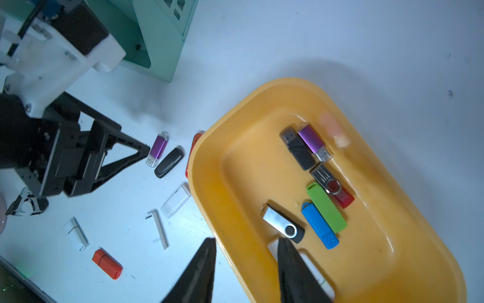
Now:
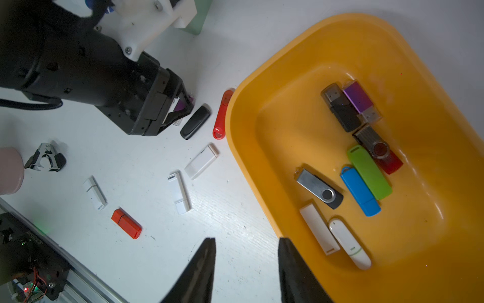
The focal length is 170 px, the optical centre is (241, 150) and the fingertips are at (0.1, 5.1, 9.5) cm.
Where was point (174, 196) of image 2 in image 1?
[152, 235]
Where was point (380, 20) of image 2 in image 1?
[311, 83]
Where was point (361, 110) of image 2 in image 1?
[315, 150]
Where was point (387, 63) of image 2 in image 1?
[326, 114]
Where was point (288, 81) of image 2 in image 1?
[249, 125]
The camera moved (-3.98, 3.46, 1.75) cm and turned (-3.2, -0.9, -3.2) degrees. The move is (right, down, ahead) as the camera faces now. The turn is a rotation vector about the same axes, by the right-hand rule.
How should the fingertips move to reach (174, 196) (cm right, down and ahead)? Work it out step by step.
In image 1: (152, 235)
Lens distortion: small, but non-square pixels can throw off triangulation
Estimated depth: about 24.6 cm
Right of the camera: about -9.7 cm
Down from the camera: about 6.1 cm
From the fingertips = (right, down, depth) - fingertips = (-9.7, 6.1, 24.6) - (0.1, 5.1, 9.5) = (-9.8, 1.0, 15.1) cm
Between the fingers? no
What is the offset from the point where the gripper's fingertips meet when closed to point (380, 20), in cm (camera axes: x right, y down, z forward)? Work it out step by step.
In image 1: (311, 83)
Lens distortion: small
Corrected for the turn = (311, 83) rotated by (3.2, 0.9, 3.2) degrees = (320, 76)
Disparity in x = 320 - 380 = -60 px
Pixels from centre = 320 - 241 = 79 px
Depth = (focal length * move right - pixels from centre * move ahead) / disparity = (170 * (-3.98) - 79 * 1.75) / (-60) = (-676.6 - 138.25) / (-60) = -814.85 / (-60) = 13.6 cm
Right of the camera: about 11.2 cm
Down from the camera: about -9.8 cm
From the fingertips = (right, down, depth) - fingertips = (11.2, -9.8, 13.6) - (0.1, 5.1, 9.5) = (11.1, -14.9, 4.1) cm
Between the fingers? no
